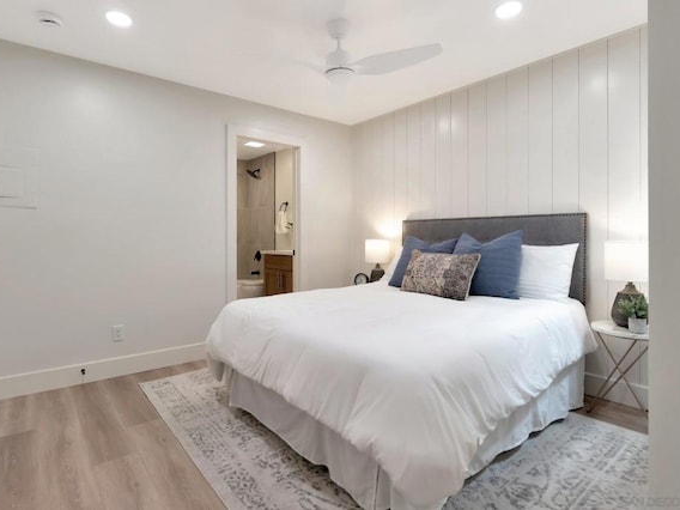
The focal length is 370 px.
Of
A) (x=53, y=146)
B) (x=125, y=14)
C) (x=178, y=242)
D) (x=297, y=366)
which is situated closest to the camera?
(x=297, y=366)

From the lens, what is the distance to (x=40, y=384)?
8.91ft

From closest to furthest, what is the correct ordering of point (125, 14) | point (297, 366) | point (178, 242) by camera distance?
1. point (297, 366)
2. point (125, 14)
3. point (178, 242)

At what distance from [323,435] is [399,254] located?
219cm

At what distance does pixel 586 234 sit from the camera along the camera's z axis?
9.28 ft

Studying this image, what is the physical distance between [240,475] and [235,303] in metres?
1.06

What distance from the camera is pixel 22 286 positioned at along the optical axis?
8.72ft

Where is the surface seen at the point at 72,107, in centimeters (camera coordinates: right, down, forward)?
(-212, -117, 284)

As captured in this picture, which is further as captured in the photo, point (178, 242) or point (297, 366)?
point (178, 242)

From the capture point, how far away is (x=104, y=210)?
9.83ft

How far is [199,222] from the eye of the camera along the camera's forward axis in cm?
352

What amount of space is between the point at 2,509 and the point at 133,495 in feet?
1.69

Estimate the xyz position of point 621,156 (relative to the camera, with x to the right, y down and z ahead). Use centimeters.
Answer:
(198, -70, 267)

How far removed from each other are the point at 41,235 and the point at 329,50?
261cm

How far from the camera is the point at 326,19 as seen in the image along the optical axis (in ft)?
7.84

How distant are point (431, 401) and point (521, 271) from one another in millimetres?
1897

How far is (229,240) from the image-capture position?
370 centimetres

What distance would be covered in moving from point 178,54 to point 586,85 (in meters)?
3.12

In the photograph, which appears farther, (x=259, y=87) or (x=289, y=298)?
(x=259, y=87)

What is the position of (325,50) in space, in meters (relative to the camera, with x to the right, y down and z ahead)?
(-0.12, -1.56, 2.81)

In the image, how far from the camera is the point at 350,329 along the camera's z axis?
182 cm

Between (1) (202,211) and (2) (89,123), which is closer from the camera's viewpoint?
(2) (89,123)

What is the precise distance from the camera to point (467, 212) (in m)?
3.58
